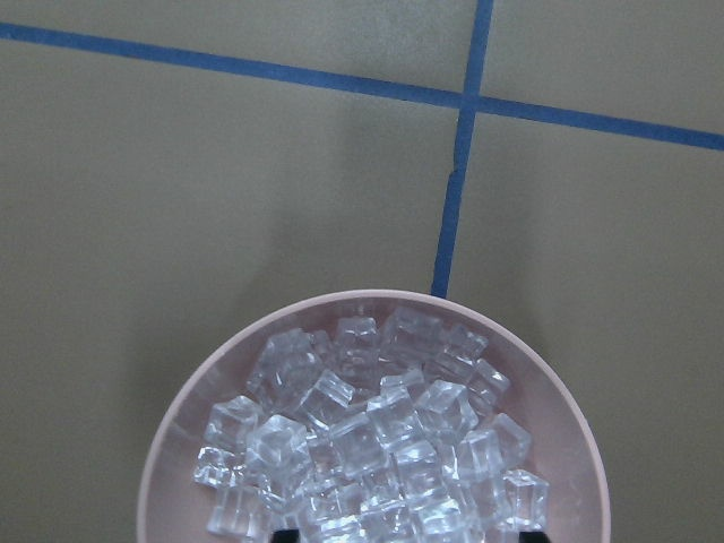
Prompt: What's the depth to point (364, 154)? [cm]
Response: Relative to the camera, point (364, 154) sits at a depth of 32.3 cm.

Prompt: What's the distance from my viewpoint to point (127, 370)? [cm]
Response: The distance from the camera to point (127, 370) is 32.1 cm.

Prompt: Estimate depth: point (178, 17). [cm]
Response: From where the picture was taken, point (178, 17) is about 32.5 cm away.

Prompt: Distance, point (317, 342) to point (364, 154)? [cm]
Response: Between point (317, 342) and point (364, 154), the distance is 12.3 cm.

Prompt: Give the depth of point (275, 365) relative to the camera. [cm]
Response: The range from the camera to point (275, 365) is 25.7 cm.

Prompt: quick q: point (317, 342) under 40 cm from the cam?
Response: Yes

